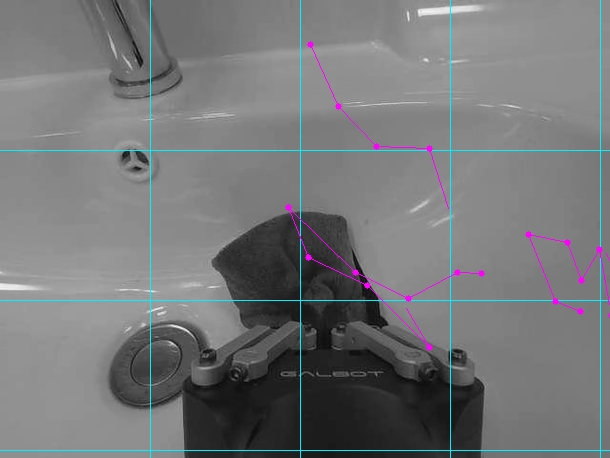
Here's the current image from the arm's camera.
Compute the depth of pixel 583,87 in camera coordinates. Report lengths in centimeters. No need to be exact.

20 centimeters.

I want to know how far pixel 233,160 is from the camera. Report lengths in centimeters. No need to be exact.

23 centimeters.

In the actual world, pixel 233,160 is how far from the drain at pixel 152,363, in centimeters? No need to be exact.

14 centimeters.

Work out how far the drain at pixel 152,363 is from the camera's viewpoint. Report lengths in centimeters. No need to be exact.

25 centimeters.

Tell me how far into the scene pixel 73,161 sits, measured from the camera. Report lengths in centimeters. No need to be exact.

24 centimeters.

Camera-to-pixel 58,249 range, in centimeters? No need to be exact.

27 centimeters.

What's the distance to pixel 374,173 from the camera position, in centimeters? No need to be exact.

23 centimeters.

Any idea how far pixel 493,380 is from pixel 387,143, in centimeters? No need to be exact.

16 centimeters.

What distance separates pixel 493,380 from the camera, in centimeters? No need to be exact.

22 centimeters.

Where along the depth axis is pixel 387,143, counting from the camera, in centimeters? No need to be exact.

22 centimeters.

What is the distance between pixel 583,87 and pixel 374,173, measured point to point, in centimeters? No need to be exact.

12 centimeters.

